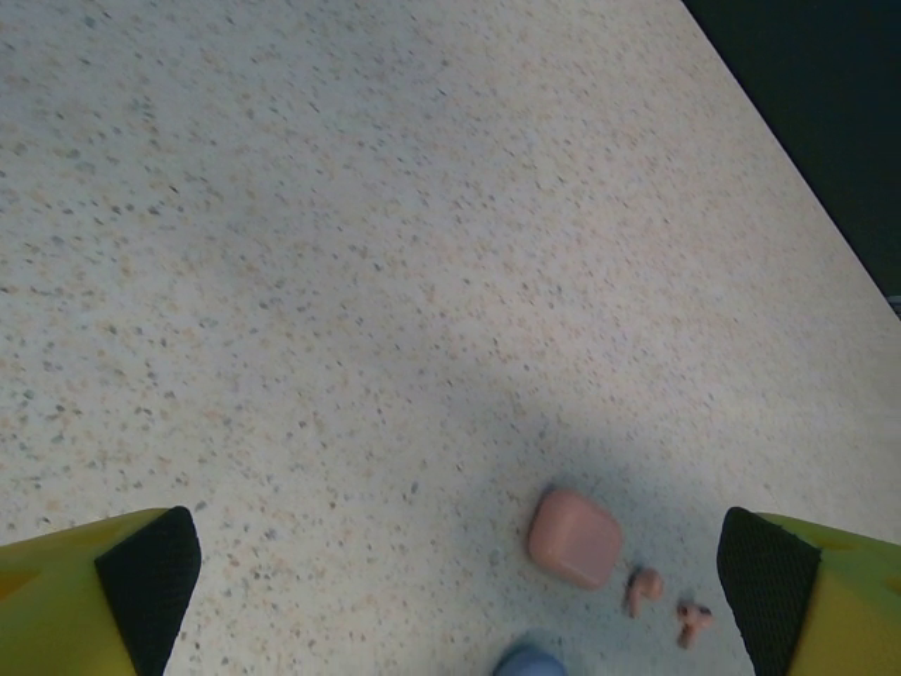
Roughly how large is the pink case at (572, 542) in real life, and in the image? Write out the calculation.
Physical size ≈ 4.3 cm
Edge pixels: (558, 575), (592, 501)
Apparent size = √((592 - 558)² + (575 - 501)²) = 81 px
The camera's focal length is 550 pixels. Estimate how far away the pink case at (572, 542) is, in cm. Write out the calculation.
Depth = focal length × physical size / apparent size = 550 × 4.3 / 81 = 29.2 cm
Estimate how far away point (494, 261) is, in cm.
29.6
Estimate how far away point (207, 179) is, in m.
0.216
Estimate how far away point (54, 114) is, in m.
0.189
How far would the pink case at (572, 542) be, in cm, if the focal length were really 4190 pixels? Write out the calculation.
Depth = focal length × physical size / apparent size = 4190 × 4.3 / 81 = 222.4 cm
